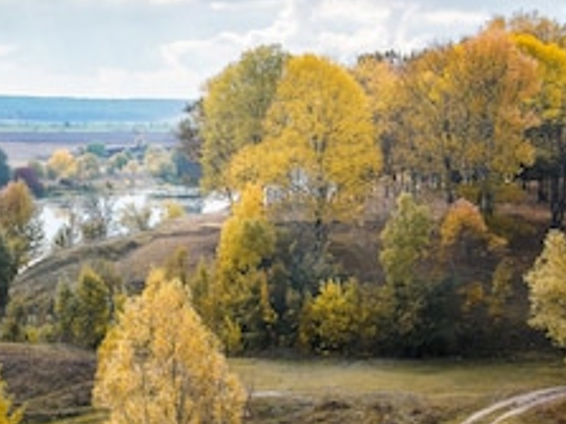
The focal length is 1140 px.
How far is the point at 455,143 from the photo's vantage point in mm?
80344

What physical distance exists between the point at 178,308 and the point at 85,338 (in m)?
41.1

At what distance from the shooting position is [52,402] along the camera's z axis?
5667 cm

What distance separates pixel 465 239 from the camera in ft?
248

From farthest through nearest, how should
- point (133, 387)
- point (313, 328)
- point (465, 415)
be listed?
point (313, 328)
point (465, 415)
point (133, 387)

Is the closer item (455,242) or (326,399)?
(326,399)

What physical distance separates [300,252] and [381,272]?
18.3 feet

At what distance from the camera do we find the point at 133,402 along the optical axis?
28.4m

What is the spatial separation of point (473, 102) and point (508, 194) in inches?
284

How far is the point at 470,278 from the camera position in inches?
2921

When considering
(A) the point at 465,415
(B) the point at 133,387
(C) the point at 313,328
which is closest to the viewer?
(B) the point at 133,387

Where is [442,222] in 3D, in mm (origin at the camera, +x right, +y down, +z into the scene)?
(10070, 716, 75773)

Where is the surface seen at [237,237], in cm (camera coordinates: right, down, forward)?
(-289, 160, 7162)

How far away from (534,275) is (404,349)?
34.0 ft

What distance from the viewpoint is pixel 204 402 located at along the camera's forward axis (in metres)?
28.7

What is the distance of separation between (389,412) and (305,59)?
32095mm

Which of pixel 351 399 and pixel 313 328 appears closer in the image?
pixel 351 399

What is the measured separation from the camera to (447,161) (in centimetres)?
8241

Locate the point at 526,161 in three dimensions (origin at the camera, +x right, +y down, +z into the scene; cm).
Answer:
(1578, -325, 7878)

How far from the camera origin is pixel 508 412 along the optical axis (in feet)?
183

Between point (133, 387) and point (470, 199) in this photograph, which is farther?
point (470, 199)

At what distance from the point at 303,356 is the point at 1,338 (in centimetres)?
1955

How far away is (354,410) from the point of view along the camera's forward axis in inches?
2147
